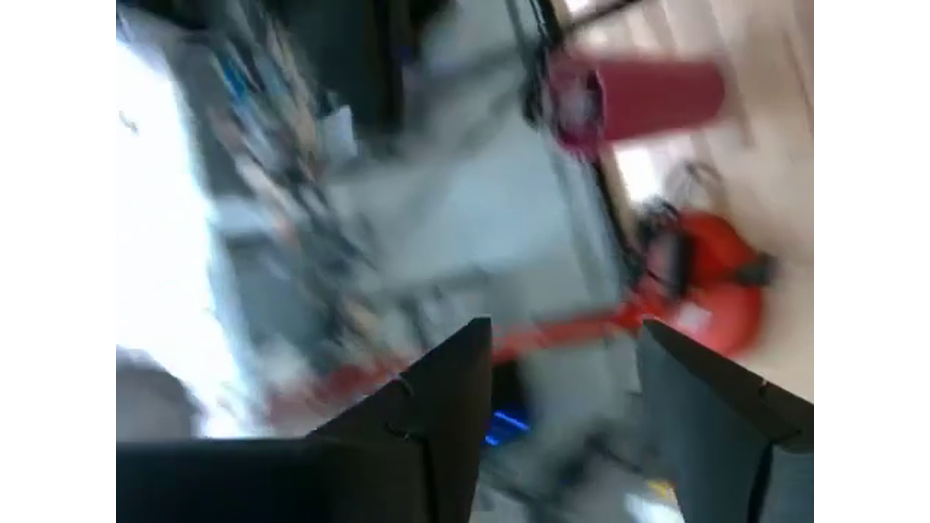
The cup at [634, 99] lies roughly 25.6 cm from the fingertips.
